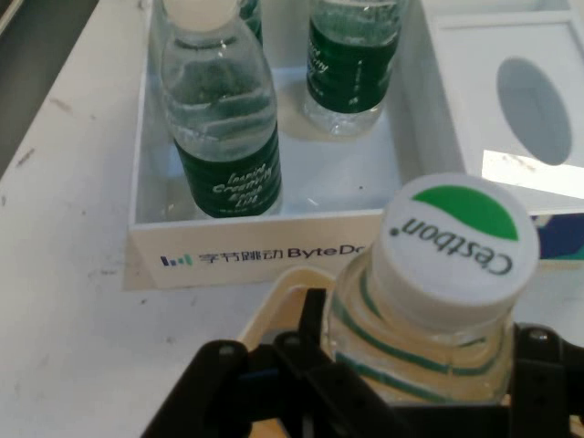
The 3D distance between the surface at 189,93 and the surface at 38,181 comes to 0.209 m.
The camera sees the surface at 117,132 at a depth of 0.439 m.
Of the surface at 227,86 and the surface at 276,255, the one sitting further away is the surface at 276,255.
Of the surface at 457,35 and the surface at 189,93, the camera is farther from the surface at 457,35.
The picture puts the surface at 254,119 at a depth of 0.282 m.
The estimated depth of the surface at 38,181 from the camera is 0.415 m.
